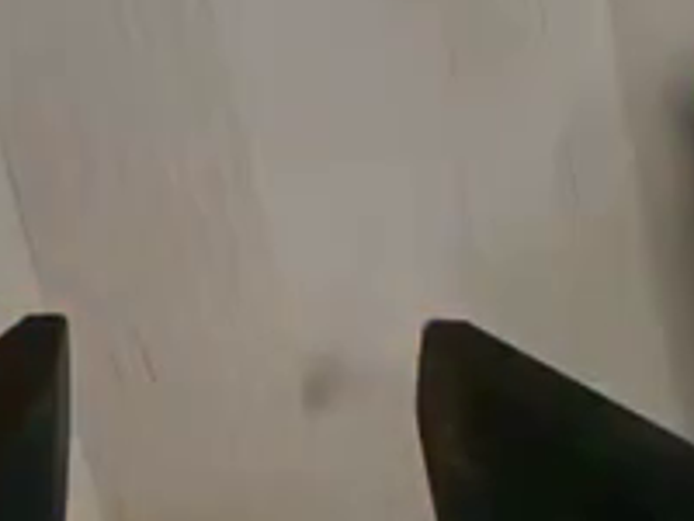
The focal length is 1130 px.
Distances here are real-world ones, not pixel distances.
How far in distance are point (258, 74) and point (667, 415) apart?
0.14 m

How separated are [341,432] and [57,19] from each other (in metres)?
0.10

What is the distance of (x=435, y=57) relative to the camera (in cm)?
24.1

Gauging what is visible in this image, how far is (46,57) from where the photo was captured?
0.654 ft

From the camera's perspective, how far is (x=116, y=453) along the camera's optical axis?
0.22 m

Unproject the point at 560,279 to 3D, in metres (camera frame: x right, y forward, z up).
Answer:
(0.047, 0.266, -0.004)

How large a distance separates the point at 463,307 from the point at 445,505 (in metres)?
0.15

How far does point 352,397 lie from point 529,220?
5.7cm

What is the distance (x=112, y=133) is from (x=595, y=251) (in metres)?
0.12

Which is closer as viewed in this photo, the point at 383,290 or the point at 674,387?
the point at 383,290

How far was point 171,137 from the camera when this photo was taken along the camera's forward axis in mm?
214

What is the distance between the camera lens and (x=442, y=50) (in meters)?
0.24

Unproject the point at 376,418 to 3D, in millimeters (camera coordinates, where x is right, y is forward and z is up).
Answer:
(5, 247, -33)

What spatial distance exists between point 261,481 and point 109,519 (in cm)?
3.3

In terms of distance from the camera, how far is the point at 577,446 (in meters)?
0.08

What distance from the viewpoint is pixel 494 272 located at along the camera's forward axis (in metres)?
0.26

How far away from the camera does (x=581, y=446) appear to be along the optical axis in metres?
0.08

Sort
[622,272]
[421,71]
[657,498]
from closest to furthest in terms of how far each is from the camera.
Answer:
[657,498] < [421,71] < [622,272]

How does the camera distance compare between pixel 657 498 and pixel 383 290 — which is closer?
pixel 657 498

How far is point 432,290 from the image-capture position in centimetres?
24.9

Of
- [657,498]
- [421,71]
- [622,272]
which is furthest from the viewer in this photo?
[622,272]

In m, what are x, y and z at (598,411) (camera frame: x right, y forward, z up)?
(0.018, 0.088, -0.011)
